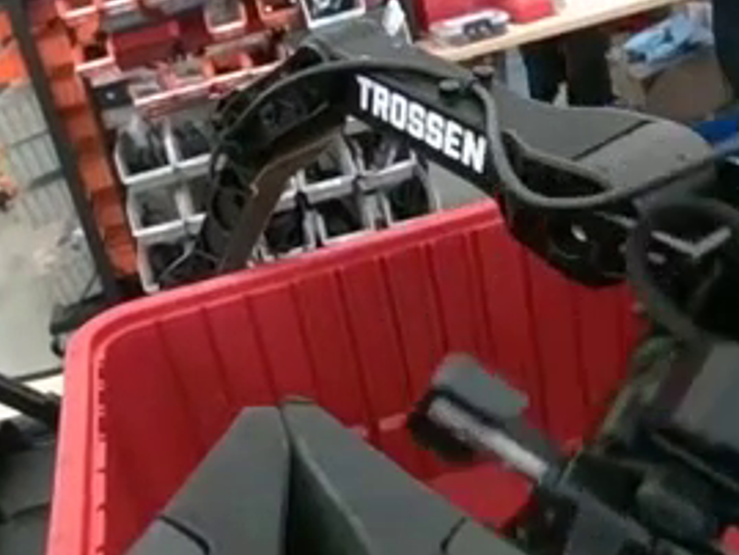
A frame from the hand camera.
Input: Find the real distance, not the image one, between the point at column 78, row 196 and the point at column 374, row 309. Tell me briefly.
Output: About 2.31 m, straight-line.
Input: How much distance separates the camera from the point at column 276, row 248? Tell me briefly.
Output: Around 2.58 m.
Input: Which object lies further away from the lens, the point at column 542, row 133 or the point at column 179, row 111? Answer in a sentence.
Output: The point at column 179, row 111 is farther.
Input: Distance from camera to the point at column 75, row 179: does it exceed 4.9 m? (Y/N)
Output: N
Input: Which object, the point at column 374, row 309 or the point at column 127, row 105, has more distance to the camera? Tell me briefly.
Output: The point at column 127, row 105.
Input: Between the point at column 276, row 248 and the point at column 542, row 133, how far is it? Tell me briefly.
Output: approx 2.18 m
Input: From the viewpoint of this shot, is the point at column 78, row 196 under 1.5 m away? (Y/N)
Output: N
